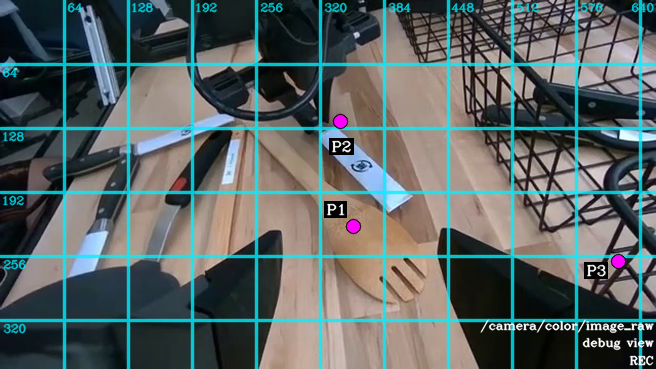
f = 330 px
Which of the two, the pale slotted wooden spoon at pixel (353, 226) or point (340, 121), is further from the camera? Point (340, 121)
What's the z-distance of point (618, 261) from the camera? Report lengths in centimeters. About 23.3 centimetres
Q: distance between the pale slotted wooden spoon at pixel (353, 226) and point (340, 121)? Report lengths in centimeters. About 15.0 centimetres
